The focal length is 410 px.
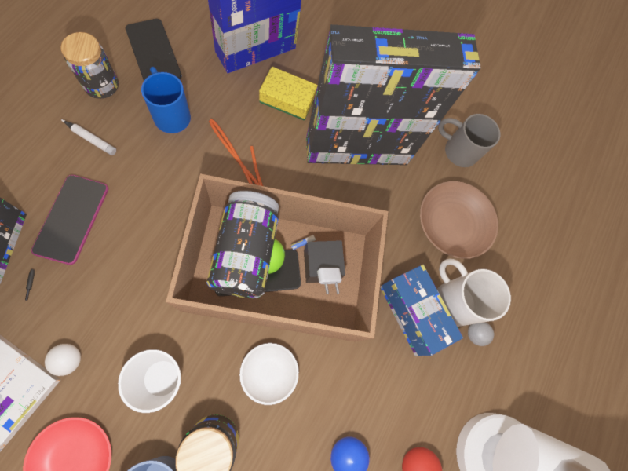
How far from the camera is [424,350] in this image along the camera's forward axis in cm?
67.2

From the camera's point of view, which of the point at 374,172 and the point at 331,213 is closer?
the point at 331,213

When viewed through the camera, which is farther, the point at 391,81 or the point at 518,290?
the point at 518,290

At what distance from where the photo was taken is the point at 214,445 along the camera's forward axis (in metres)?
0.527

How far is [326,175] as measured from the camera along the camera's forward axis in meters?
0.800

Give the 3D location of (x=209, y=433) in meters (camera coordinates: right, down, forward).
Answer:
(-0.134, 0.253, 0.530)

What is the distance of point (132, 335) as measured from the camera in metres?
0.672

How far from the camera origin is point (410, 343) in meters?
0.719

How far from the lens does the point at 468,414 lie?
70.5 cm

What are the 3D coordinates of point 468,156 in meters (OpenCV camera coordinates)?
(0.299, -0.153, 0.804)

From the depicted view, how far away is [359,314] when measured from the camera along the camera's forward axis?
697 mm

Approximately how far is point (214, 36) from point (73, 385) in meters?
0.658

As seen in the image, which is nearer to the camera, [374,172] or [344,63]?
[344,63]

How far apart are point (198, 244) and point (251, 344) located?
0.620 ft

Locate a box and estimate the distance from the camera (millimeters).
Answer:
(385, 92), 595 millimeters

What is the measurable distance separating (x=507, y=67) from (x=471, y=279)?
20.90 inches

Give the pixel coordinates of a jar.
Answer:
(89, 65)

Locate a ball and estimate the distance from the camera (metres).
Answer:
(349, 455), 0.610 metres

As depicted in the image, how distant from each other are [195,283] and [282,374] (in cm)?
21.1

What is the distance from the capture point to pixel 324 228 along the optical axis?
765mm
